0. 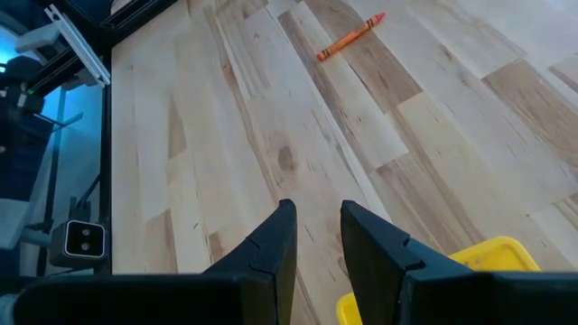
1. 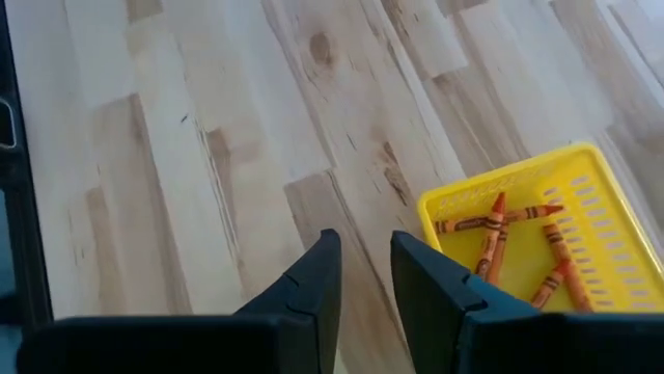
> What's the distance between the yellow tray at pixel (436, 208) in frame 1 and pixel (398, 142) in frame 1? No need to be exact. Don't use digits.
Three inches.
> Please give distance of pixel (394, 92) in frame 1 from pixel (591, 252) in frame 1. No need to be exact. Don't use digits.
Seven inches.
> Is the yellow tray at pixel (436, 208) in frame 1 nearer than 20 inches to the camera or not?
Yep.
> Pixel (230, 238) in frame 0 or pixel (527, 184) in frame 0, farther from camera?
Pixel (230, 238) in frame 0.
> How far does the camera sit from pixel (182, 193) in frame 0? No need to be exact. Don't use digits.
Fourteen inches.
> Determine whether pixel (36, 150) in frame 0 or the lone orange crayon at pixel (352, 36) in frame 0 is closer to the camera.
The lone orange crayon at pixel (352, 36) in frame 0.
